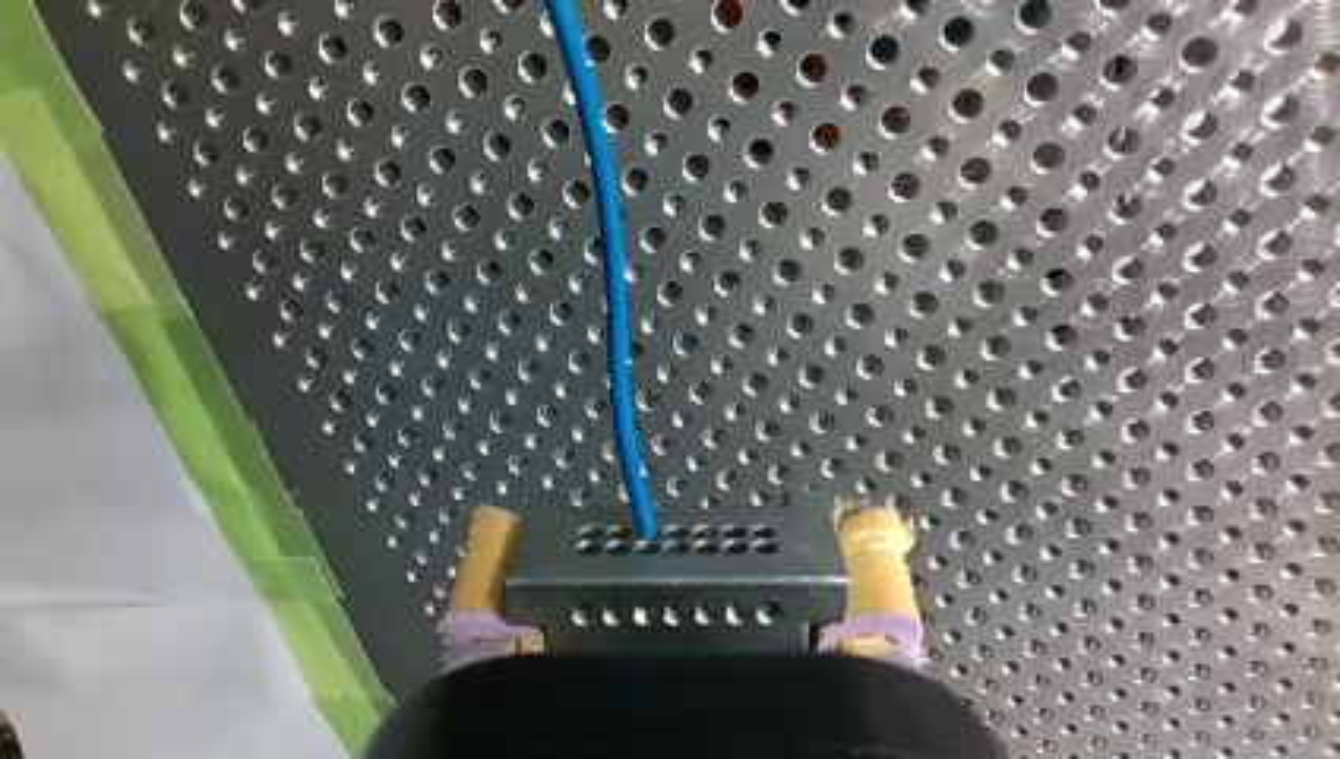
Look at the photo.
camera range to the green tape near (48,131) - 13 inches
